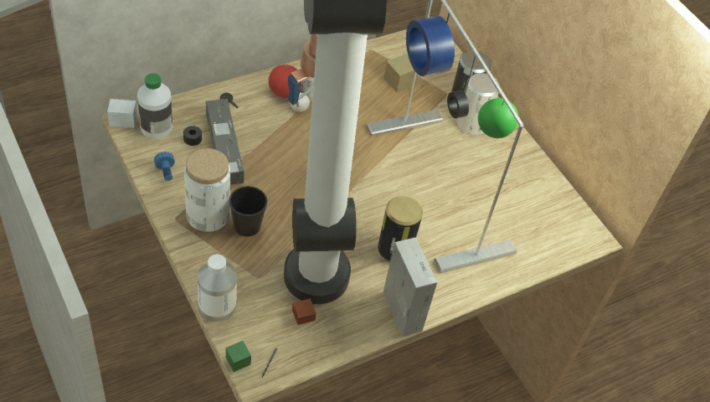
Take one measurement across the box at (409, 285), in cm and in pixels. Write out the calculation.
True span: about 14.2 cm
Opposite edges: (393, 249), (425, 322)
Span in pixels = sqrt((425 - 393)^2 + (322 - 249)^2) = 80 px
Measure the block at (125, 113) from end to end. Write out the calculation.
True span: about 5.7 cm
Opposite edges: (107, 112), (136, 114)
Span in pixels = sqrt((136 - 107)^2 + (114 - 112)^2) = 29 px
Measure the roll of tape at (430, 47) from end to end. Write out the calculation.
True span: about 9.7 cm
Opposite edges: (425, 19), (435, 73)
Span in pixels = sqrt((435 - 425)^2 + (73 - 19)^2) = 55 px
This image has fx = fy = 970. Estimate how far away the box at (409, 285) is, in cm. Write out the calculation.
Depth = focal length * true span / span in pixels = 970 * 14.2 / 80 = 172.2 cm
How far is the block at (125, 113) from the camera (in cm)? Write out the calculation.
Depth = focal length * true span / span in pixels = 970 * 5.7 / 29 = 190.7 cm
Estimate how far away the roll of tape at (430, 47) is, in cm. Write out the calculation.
Depth = focal length * true span / span in pixels = 970 * 9.7 / 55 = 171.1 cm
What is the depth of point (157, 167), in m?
1.852
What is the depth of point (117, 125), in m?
1.916
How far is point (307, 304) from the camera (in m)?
1.679
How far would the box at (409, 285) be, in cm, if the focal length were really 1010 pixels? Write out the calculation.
Depth = focal length * true span / span in pixels = 1010 * 14.2 / 80 = 179.3 cm
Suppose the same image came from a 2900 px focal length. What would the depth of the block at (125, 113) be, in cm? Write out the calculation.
Depth = focal length * true span / span in pixels = 2900 * 5.7 / 29 = 570.0 cm
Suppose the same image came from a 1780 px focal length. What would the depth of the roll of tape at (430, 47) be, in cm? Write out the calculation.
Depth = focal length * true span / span in pixels = 1780 * 9.7 / 55 = 313.9 cm
